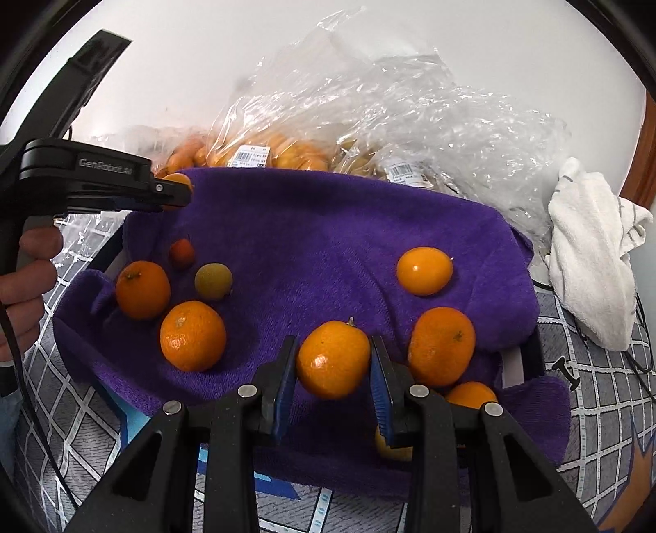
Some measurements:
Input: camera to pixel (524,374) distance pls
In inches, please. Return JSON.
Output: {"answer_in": 4.3}
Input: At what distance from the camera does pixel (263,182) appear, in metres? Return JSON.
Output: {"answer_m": 0.212}
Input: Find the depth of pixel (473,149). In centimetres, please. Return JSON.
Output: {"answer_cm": 23.2}
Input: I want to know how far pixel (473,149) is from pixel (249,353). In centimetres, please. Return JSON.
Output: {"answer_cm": 30.3}
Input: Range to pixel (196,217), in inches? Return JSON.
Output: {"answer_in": 8.5}
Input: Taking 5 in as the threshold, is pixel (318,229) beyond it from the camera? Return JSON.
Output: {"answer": true}
